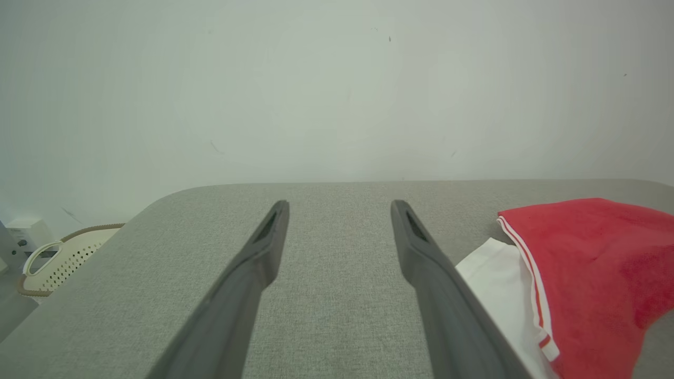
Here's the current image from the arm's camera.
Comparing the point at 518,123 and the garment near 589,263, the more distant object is the point at 518,123.
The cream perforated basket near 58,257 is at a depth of 592 mm.
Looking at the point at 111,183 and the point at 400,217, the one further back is the point at 111,183.
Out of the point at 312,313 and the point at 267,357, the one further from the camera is the point at 312,313.
